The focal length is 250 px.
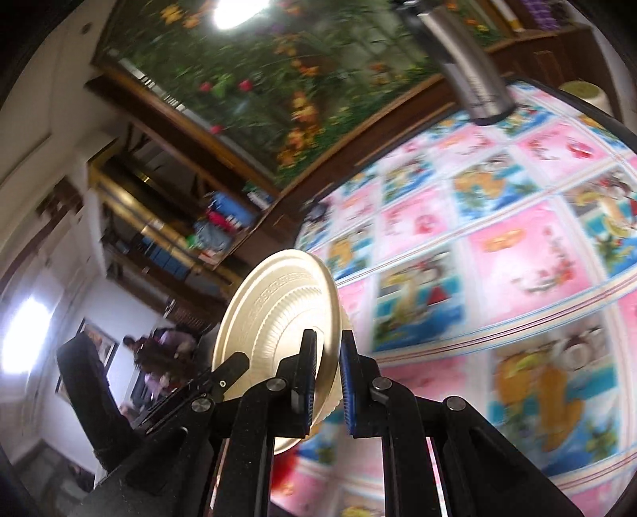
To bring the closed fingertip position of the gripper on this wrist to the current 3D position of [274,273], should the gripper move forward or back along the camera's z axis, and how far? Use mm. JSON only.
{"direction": "forward", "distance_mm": 74}

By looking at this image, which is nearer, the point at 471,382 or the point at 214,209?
the point at 471,382

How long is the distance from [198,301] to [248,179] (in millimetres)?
2873

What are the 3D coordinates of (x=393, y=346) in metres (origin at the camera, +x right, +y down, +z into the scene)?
(0.080, 0.085, 0.270)

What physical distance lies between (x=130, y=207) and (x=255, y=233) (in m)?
1.498

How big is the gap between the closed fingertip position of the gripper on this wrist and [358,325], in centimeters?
21.3

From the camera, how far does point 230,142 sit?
137.7cm

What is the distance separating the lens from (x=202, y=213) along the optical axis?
214.3cm

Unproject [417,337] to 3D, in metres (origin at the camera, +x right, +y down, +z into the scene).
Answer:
(0.102, 0.071, 0.252)

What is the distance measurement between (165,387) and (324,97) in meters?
3.656

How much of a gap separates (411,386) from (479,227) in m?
0.208

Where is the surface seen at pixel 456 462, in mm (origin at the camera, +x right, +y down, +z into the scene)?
(35, 50, 43)

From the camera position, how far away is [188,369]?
2782 millimetres

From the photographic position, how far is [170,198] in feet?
6.481

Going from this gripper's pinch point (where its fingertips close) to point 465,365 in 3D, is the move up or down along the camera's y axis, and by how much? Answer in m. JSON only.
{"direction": "down", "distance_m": 0.049}

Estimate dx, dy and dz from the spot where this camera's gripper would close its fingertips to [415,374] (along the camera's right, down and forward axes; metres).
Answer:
(0.093, 0.068, 0.097)

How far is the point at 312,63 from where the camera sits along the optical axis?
36.01 inches

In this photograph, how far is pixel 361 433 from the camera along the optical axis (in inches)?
2.60

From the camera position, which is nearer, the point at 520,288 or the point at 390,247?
the point at 520,288

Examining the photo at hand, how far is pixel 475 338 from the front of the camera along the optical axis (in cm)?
19.8

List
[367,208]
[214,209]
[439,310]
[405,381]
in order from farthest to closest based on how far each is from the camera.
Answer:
[214,209]
[367,208]
[439,310]
[405,381]

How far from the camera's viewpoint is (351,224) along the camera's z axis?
1.719 feet

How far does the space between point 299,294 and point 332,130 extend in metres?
1.313

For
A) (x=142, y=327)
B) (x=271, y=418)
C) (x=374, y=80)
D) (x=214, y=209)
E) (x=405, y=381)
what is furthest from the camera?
(x=142, y=327)

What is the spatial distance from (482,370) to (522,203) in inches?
8.19

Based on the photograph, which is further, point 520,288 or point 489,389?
point 520,288

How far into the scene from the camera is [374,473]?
18.0cm
